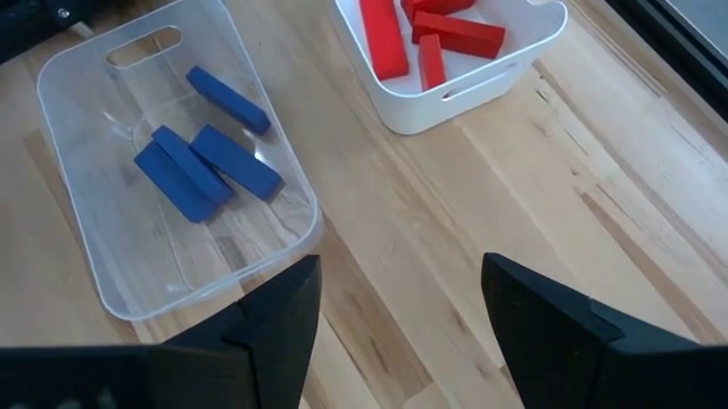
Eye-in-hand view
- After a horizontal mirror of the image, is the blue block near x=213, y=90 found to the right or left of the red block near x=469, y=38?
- right
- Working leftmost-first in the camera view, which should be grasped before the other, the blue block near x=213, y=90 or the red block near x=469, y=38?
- the blue block
